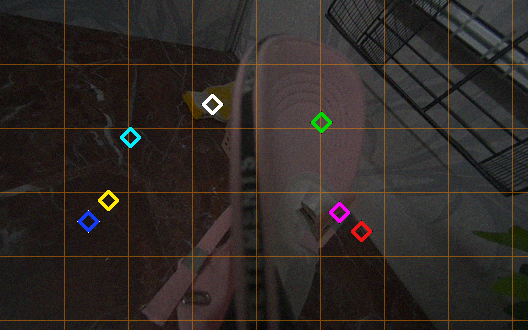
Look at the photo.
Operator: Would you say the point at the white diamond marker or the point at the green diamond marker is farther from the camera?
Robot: the point at the white diamond marker
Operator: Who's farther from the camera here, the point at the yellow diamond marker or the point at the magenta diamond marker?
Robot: the point at the magenta diamond marker
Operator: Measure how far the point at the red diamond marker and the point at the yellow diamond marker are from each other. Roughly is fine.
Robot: 0.57 m
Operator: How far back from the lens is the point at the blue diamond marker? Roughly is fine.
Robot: 0.26 m
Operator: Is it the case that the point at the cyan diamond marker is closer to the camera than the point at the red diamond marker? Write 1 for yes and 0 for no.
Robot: 1
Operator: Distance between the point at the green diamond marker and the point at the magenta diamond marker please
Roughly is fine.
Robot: 0.33 m
